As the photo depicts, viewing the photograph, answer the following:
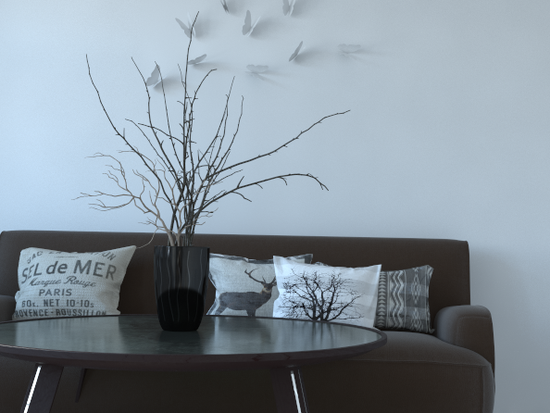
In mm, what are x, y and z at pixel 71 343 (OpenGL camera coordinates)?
(-550, -370, -2240)

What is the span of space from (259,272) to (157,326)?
2.46ft

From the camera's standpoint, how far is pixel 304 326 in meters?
2.87

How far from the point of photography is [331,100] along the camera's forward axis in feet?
13.0

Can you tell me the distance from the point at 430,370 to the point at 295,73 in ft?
5.55

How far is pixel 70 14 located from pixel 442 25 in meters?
1.80

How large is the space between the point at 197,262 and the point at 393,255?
1.29 meters

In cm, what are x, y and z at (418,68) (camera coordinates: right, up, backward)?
(69, 66, -392)

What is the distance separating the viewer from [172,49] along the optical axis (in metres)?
4.02

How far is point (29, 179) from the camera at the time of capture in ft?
13.2

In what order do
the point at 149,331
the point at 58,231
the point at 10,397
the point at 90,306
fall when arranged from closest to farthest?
the point at 149,331 → the point at 10,397 → the point at 90,306 → the point at 58,231

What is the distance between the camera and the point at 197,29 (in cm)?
402

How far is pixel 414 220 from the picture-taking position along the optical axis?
12.7ft

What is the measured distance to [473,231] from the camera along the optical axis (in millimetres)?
3860

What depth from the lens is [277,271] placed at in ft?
11.2

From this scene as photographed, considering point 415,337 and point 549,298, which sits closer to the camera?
point 415,337

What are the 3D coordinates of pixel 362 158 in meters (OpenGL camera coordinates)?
(0.42, 0.23, -3.92)

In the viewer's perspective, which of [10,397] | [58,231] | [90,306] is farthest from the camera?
[58,231]

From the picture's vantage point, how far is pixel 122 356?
1.99 meters

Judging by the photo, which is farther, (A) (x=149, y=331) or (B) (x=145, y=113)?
(B) (x=145, y=113)

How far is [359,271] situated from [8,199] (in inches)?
70.5

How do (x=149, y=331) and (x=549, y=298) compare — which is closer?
(x=149, y=331)

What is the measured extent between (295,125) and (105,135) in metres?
0.93
